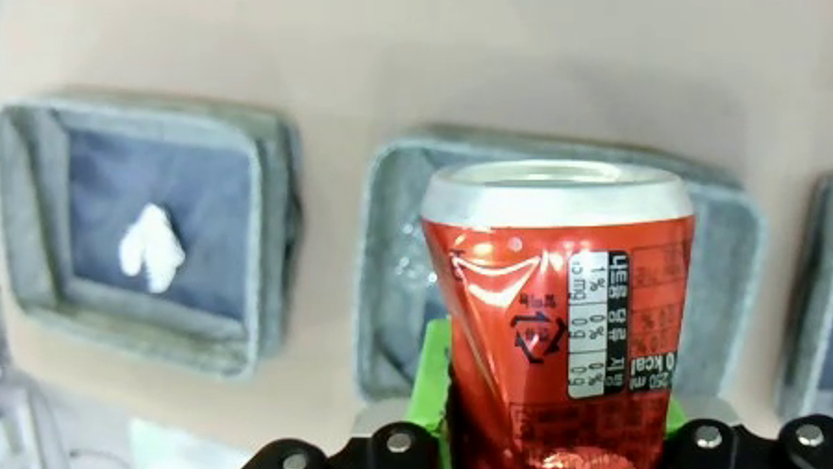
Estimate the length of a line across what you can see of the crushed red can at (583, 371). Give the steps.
Real size ≈ 3.8 cm
Edge pixels: (454, 374), (674, 369)
Size in the image = √((674 − 454)² + (374 − 369)²) = 220 px
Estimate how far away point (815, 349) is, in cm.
45.3
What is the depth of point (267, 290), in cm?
54.3
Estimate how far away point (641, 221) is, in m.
0.10
